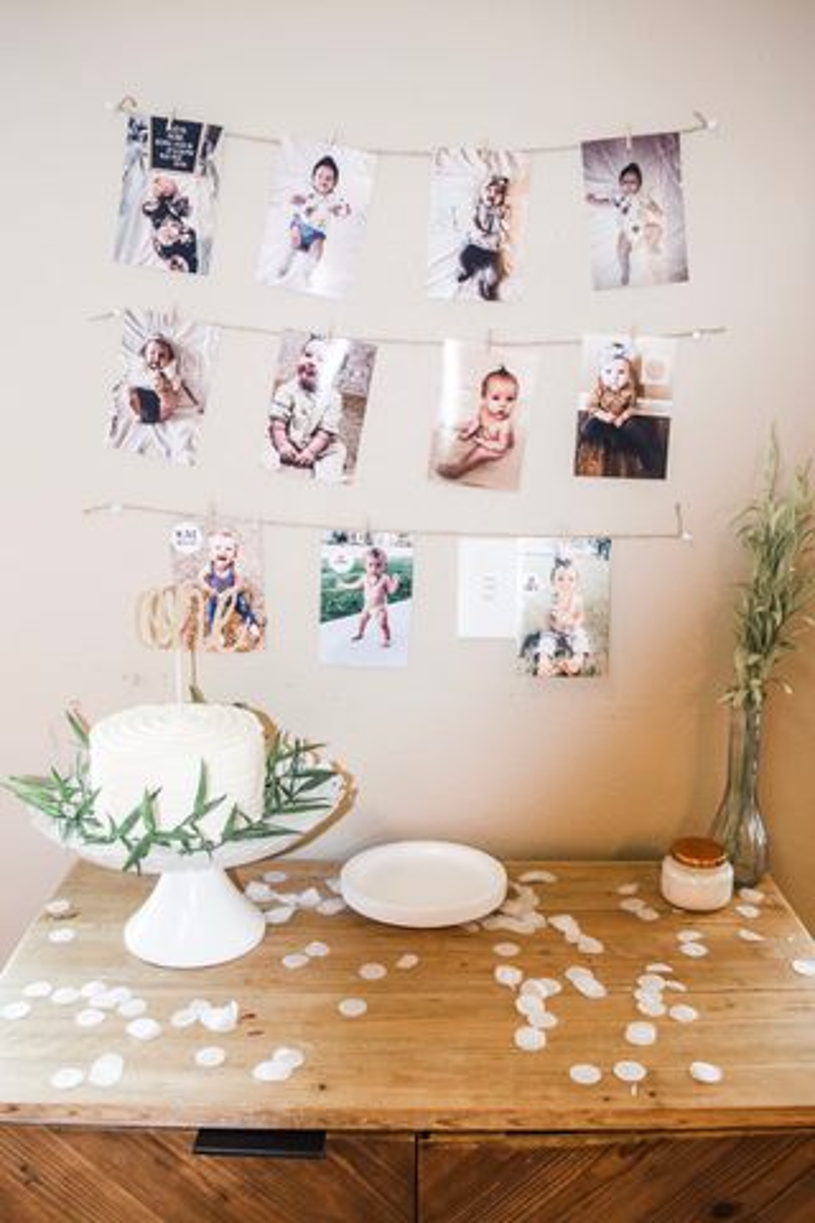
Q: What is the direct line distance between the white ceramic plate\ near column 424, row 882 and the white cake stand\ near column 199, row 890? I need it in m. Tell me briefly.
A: Approximately 0.26m.
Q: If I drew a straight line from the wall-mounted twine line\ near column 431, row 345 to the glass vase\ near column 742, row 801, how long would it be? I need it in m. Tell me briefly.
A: Approximately 0.61m.
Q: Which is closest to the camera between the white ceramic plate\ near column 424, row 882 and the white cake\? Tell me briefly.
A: The nearer one is the white cake\.
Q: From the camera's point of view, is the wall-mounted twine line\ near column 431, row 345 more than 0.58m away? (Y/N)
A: Y.
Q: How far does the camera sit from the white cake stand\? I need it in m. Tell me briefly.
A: It's roughly 1.17m from the lens.
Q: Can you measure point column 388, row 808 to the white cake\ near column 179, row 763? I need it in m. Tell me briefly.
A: Looks like 0.37m.
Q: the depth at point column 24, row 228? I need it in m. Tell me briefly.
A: 1.26m, roughly.
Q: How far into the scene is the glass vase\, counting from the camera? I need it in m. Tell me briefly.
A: 1.29m.
